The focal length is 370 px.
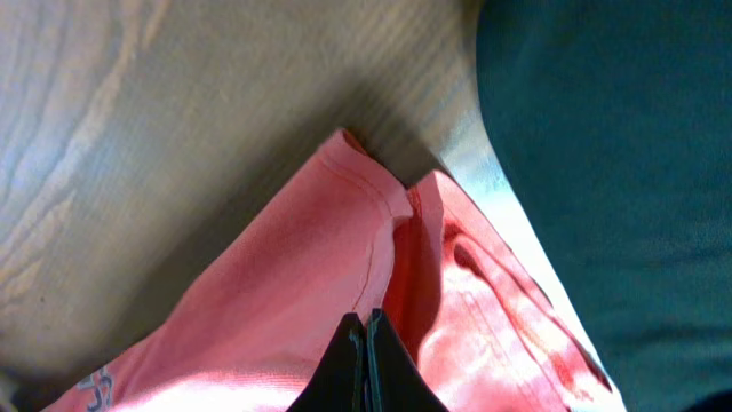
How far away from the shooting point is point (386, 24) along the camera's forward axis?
0.17 meters

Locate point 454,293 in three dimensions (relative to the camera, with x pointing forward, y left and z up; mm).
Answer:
(214, -53, -51)

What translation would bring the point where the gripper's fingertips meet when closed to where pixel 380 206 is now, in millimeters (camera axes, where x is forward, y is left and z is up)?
(113, -10, 34)

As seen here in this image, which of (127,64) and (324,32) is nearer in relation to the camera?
(324,32)

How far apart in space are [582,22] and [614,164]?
0.212ft

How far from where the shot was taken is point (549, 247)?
19.3cm

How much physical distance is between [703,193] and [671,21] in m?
0.08

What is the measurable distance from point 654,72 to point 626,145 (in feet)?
0.10

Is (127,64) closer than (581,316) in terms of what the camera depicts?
No

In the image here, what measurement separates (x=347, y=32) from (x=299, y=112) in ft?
0.16

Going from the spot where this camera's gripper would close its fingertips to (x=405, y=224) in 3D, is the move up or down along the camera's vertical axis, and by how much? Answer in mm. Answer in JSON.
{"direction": "up", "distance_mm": 23}

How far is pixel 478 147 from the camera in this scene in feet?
0.61

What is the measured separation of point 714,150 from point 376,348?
0.18 meters

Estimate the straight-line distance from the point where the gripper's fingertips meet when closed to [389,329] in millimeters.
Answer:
17

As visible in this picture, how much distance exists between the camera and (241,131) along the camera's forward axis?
0.22 m

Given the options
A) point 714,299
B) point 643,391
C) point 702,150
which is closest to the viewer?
point 702,150

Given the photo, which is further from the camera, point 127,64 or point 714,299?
point 127,64

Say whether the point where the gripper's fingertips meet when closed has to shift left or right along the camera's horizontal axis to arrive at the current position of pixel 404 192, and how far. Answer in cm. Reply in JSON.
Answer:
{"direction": "right", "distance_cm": 2.3}

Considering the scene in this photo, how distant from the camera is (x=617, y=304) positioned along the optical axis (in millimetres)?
194

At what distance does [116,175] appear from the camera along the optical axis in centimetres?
26.5

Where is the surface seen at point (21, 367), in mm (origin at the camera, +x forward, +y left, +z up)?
(428, 396, -190)

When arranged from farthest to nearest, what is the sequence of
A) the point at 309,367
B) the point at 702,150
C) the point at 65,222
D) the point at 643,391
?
the point at 65,222 → the point at 309,367 → the point at 643,391 → the point at 702,150

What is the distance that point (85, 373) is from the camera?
0.39m

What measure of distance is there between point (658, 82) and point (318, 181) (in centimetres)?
16.6

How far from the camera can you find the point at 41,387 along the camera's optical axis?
433 mm

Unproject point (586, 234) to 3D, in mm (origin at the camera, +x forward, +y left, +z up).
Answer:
(185, -112, -15)

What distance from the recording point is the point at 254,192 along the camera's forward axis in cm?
23.5
